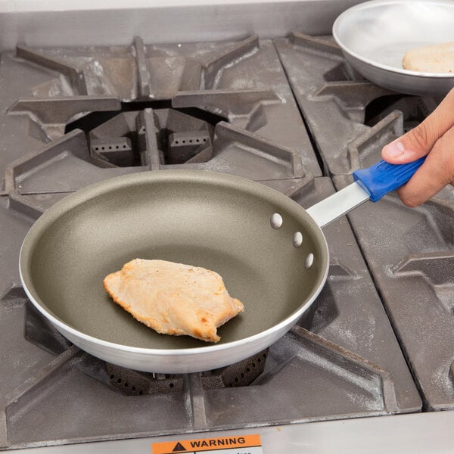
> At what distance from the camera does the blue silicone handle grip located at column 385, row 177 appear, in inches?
35.9 in
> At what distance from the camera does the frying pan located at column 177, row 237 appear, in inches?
37.2 in
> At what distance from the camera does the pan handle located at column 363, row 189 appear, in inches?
35.7 in
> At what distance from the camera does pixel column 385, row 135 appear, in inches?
43.2 in
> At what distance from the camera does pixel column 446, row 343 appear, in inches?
33.9 in
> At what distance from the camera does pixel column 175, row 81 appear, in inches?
47.5 in
